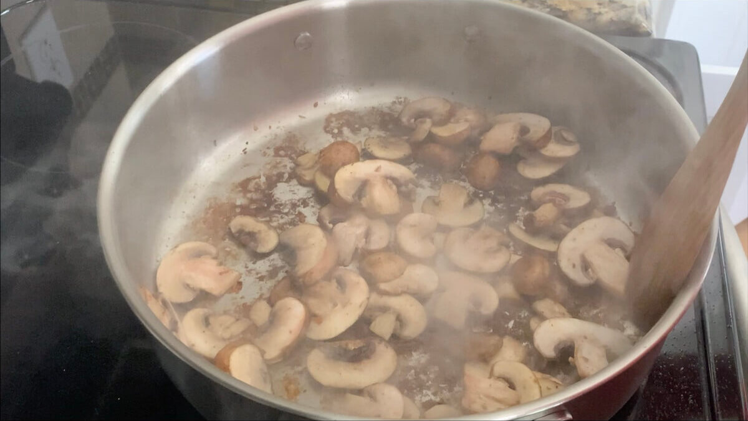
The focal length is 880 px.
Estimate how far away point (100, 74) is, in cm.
53.7
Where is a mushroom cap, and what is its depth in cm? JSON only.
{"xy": [351, 363], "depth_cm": 39.9}
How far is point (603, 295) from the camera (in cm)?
43.8
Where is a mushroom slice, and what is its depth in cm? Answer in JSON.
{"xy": [582, 342], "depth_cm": 39.8}
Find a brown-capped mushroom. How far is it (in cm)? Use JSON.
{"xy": [193, 272], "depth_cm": 44.7}
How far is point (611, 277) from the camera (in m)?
0.430
